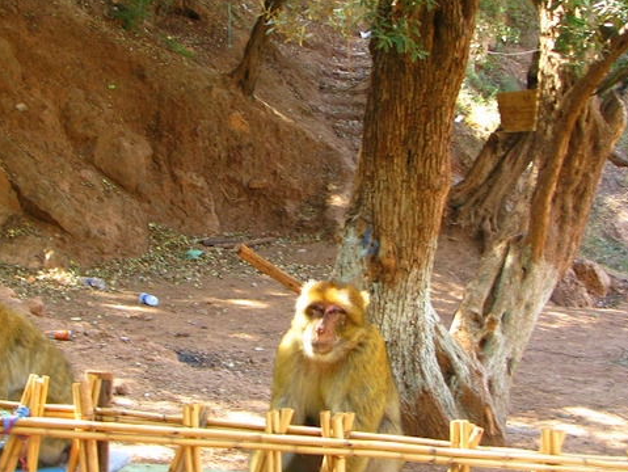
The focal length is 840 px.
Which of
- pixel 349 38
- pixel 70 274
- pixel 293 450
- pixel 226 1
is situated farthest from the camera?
pixel 226 1

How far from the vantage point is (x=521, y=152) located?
38.6 ft

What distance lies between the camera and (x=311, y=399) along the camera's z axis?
443 cm

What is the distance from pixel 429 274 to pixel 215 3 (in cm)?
1386

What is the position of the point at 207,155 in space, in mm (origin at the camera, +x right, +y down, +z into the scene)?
(-1864, -1415, 14611)

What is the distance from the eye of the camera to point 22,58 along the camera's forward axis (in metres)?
13.0

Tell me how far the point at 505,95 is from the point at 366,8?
9.47ft

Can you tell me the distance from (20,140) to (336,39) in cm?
1096

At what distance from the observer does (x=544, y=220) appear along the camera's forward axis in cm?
719

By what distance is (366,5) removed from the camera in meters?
5.39

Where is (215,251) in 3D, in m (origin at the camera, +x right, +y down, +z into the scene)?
(-1.56, 0.24, 13.21)

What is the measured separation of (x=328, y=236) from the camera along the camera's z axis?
1431 cm

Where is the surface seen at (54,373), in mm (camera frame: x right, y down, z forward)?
(-1532, 809, 4869)

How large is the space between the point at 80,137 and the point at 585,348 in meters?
8.07

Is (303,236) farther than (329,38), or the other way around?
(329,38)

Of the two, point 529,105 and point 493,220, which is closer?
point 529,105

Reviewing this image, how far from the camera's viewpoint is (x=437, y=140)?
5753 mm

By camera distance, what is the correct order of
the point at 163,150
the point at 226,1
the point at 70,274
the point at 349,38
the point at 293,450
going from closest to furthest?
the point at 293,450
the point at 349,38
the point at 70,274
the point at 163,150
the point at 226,1

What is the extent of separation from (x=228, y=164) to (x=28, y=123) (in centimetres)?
369

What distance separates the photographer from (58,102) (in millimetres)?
13055

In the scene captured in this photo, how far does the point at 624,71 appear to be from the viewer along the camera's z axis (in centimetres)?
706

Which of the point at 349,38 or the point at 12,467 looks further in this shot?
the point at 349,38

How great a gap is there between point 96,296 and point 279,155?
5.74m
